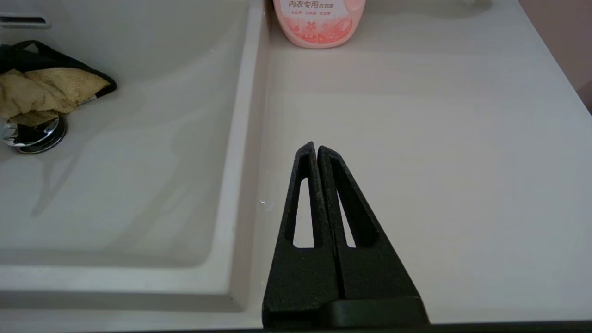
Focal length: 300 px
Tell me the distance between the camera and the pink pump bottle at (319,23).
About 35.2 centimetres

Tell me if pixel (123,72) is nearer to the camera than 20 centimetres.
No

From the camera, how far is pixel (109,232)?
About 31.5 centimetres

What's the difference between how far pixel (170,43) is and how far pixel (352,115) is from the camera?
About 5.6 centimetres

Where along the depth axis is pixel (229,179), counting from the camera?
About 23.8 centimetres

